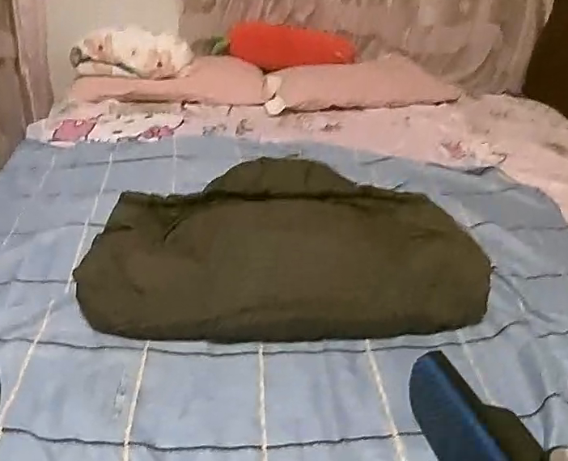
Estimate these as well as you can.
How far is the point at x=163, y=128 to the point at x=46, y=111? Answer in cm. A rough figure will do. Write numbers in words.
eighty-six centimetres

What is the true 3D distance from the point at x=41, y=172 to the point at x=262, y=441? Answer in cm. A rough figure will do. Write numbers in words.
eighty-eight centimetres

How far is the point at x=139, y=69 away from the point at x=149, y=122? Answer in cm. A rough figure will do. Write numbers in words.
twenty-six centimetres

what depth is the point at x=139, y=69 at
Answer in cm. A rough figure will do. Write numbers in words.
one hundred fifty-three centimetres

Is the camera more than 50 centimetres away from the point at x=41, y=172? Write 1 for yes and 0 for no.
1

